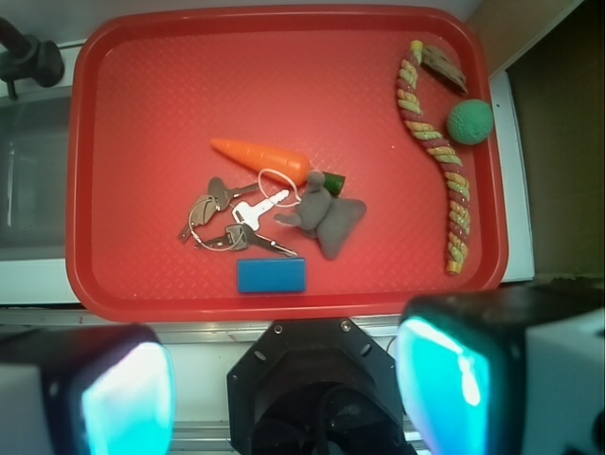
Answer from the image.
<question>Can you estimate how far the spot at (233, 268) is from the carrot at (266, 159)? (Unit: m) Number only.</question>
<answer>0.111</answer>
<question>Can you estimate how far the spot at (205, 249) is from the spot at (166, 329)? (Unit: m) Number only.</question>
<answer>0.088</answer>
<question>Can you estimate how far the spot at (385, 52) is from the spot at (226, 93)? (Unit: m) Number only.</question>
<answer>0.178</answer>
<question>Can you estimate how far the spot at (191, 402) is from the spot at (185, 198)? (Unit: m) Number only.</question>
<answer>0.203</answer>
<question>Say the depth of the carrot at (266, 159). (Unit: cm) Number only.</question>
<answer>30.5</answer>
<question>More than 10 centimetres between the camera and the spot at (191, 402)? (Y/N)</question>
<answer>Y</answer>
